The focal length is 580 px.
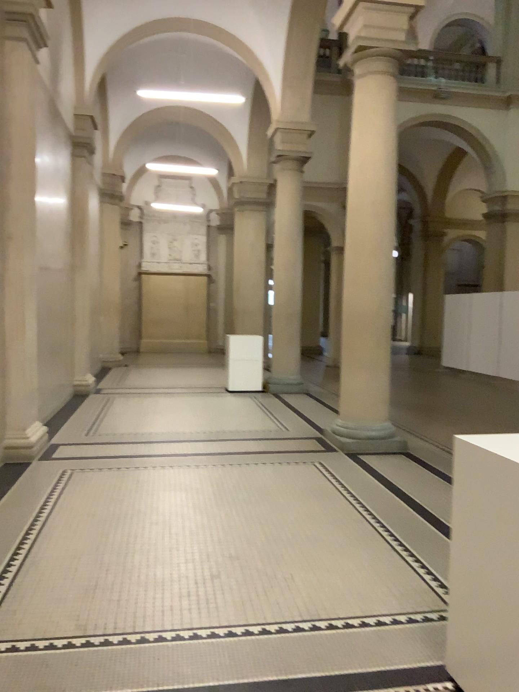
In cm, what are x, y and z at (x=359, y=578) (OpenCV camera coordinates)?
(55, 129, 319)

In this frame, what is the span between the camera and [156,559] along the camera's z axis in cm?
338

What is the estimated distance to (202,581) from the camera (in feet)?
10.2

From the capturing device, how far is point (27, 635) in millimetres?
2596

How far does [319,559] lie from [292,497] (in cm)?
110

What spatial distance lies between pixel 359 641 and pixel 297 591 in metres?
0.50

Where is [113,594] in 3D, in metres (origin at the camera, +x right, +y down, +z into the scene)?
(-0.75, 1.28, 2.96)

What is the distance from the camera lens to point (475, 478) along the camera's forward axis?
2123mm

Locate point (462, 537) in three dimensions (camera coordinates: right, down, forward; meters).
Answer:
(0.78, 0.75, 2.23)

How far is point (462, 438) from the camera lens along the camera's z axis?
229 centimetres

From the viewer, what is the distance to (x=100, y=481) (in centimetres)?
479

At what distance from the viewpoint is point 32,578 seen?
313cm

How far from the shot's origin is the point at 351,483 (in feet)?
15.9

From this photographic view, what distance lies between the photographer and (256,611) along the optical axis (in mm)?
2828
